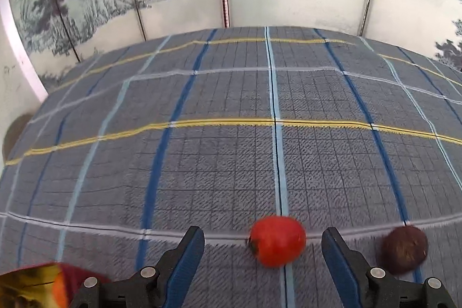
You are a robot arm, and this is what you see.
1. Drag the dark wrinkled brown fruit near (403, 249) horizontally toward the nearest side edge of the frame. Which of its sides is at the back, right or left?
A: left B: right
A
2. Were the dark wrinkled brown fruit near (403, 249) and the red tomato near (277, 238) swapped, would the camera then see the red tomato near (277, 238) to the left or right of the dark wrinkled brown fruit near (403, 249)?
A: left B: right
B
